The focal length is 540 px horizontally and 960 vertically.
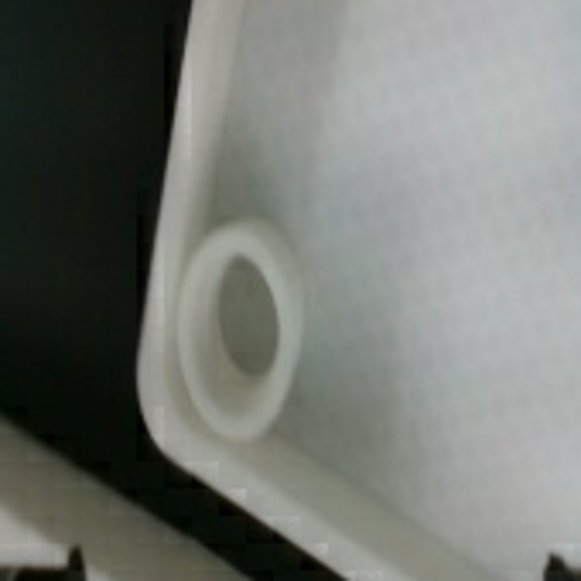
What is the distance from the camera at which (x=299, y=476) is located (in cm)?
16.9

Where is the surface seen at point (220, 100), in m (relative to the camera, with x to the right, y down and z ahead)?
(-0.022, -0.033, 0.167)

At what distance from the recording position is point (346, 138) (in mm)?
167

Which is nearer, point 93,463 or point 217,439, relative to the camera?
point 217,439

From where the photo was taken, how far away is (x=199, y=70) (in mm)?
151

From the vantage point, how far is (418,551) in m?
0.168

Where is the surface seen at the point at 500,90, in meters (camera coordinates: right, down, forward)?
(0.061, -0.032, 0.159)

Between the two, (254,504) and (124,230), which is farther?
(124,230)

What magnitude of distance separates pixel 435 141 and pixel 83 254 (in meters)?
0.118

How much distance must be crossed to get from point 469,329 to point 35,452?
150 mm

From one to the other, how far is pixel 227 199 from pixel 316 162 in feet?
0.096

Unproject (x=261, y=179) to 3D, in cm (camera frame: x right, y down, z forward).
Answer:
(-0.9, -2.0, 17.2)

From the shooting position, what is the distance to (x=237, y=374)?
17.2 cm

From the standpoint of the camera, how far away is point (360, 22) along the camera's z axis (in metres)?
0.163

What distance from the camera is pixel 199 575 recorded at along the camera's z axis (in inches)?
7.02

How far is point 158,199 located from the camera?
0.179m

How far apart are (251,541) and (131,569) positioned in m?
0.039

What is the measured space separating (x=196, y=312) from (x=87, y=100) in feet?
0.201

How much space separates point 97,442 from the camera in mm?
189

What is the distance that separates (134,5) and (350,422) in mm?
103
